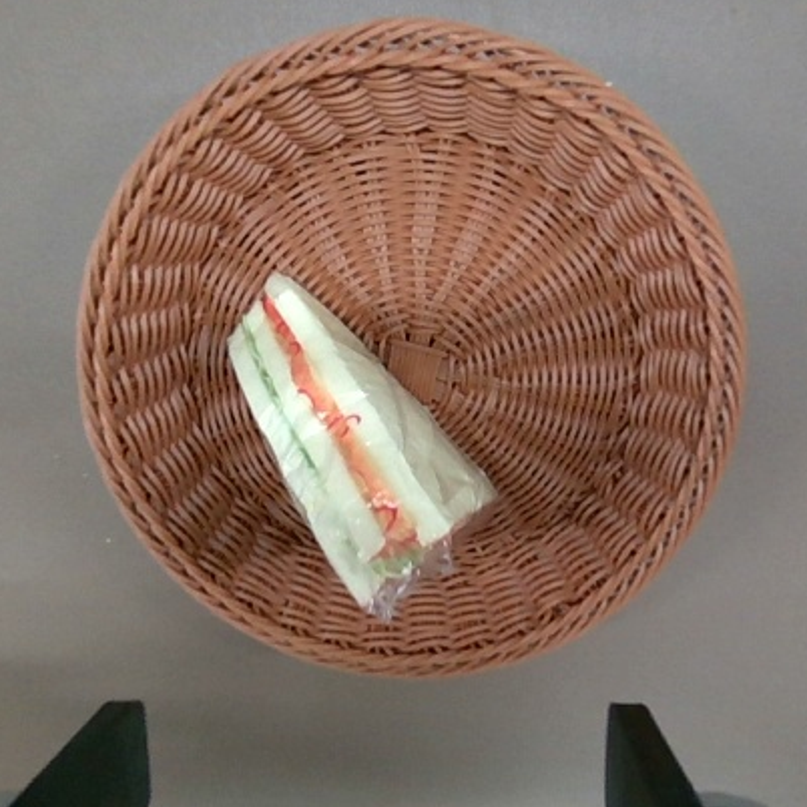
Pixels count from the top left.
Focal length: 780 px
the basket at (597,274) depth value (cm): 36
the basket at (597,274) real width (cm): 29
